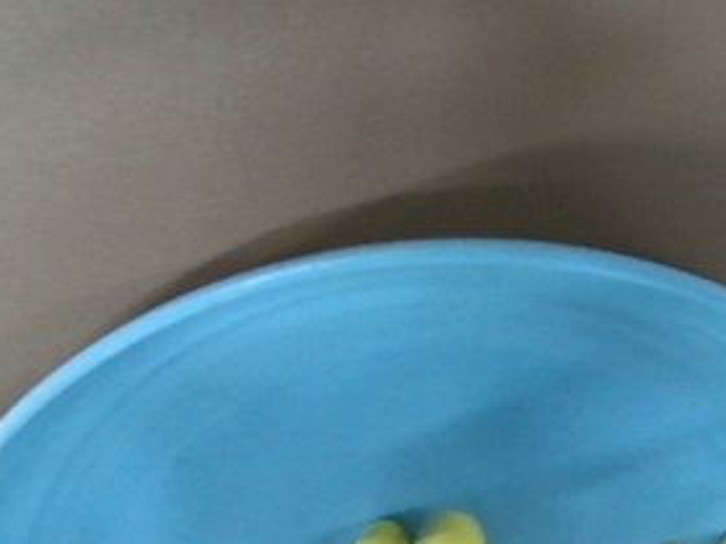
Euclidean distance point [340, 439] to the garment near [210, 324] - Not in this picture.
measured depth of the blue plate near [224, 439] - 0.172 meters.
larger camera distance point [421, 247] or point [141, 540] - Point [141, 540].
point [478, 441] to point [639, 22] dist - 0.074 meters.
